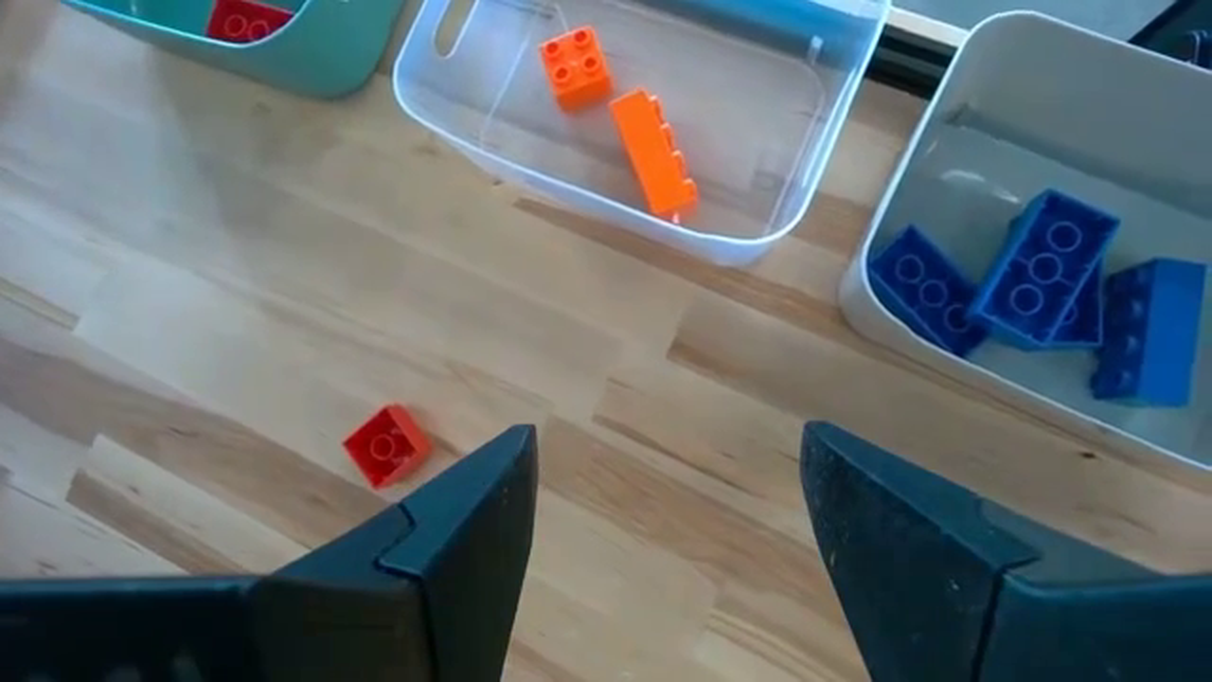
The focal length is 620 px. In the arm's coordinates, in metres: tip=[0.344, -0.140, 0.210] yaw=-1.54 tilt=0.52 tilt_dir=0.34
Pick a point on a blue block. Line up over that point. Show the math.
Blue block: pixel (1156, 292)
Where the gripper would land: (709, 436)
Offset right in the image ≈ 0.200 m
Offset up in the image ≈ 0.066 m
Image right, in the arm's axes = (cos(yaw), sin(yaw)) = (cos(-1.54), sin(-1.54)) = (0.031, -1.000)
Image up, in the arm's axes = (-sin(yaw), cos(yaw)) = (1.000, 0.031)
Move = offset right × image right + offset up × image up = 0.200 × (0.031, -1.000) + 0.066 × (1.000, 0.031) = (0.072, -0.198) m
Target = tip + move = (0.344, -0.140) + (0.072, -0.198) = (0.416, -0.338) m
Length of the move = √(0.072² + (-0.198)²) = 0.211 m
Lined up already (within 0.02 m)? 0.211 ≥ 0.02, so no
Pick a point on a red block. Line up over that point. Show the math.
Red block: pixel (389, 446)
Where the gripper would land: (709, 436)
Offset right in the image ≈ -0.169 m
Offset up in the image ≈ -0.007 m
Image right, in the arm's axes = (cos(yaw), sin(yaw)) = (cos(-1.54), sin(-1.54)) = (0.031, -1.000)
Image up, in the arm's axes = (-sin(yaw), cos(yaw)) = (1.000, 0.031)
Move = offset right × image right + offset up × image up = -0.169 × (0.031, -1.000) + (-0.007) × (1.000, 0.031) = (-0.012, 0.169) m
Target = tip + move = (0.344, -0.140) + (-0.012, 0.169) = (0.332, 0.029) m
Length of the move = √((-0.012)² + 0.169²) = 0.169 m
Lined up already (within 0.02 m)? 0.169 ≥ 0.02, so no
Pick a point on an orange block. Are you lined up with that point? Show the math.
Orange block: pixel (574, 59)
Where the gripper would land: (709, 436)
Offset right in the image ≈ -0.068 m
Offset up in the image ≈ 0.200 m
Image right, in the arm's axes = (cos(yaw), sin(yaw)) = (cos(-1.54), sin(-1.54)) = (0.031, -1.000)
Image up, in the arm's axes = (-sin(yaw), cos(yaw)) = (1.000, 0.031)
Move = offset right × image right + offset up × image up = -0.068 × (0.031, -1.000) + 0.200 × (1.000, 0.031) = (0.198, 0.074) m
Target = tip + move = (0.344, -0.140) + (0.198, 0.074) = (0.542, -0.066) m
Length of the move = √(0.198² + 0.074²) = 0.211 m
Lined up (within 0.02 m)? 0.211 ≥ 0.02, so no
